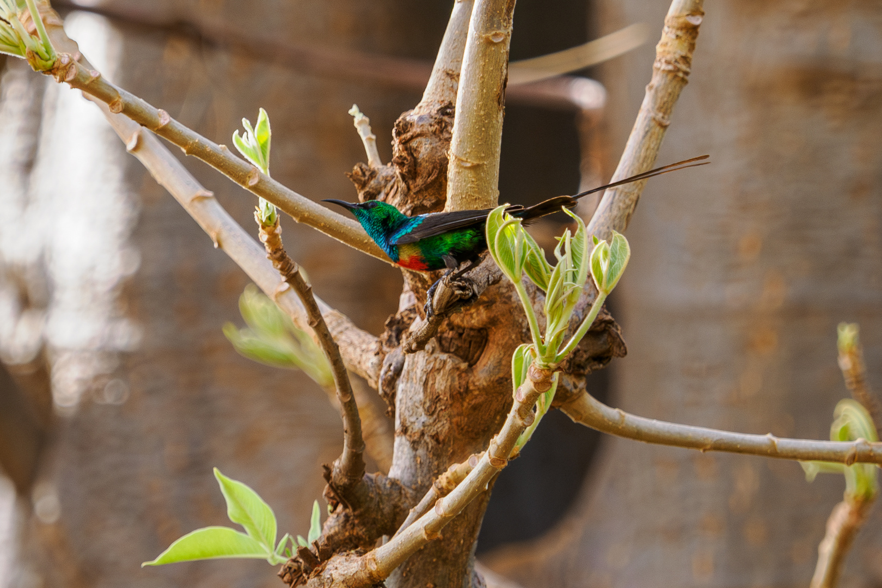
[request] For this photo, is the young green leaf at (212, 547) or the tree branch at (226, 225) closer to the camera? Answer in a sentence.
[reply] In the comparison between the young green leaf at (212, 547) and the tree branch at (226, 225), the closer to the camera is the young green leaf.
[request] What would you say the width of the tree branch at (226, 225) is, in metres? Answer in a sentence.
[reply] From the image, the width of the tree branch at (226, 225) is estimated at 0.013 m.
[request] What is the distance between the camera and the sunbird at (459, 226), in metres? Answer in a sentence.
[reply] The sunbird at (459, 226) appears at a camera distance of 0.337 m.
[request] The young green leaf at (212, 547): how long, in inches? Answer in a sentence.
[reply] End to end, the young green leaf at (212, 547) spans about 2.0 in.
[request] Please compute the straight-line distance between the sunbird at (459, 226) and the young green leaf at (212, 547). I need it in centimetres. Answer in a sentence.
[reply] The sunbird at (459, 226) and the young green leaf at (212, 547) sit about 16.1 cm from each other.
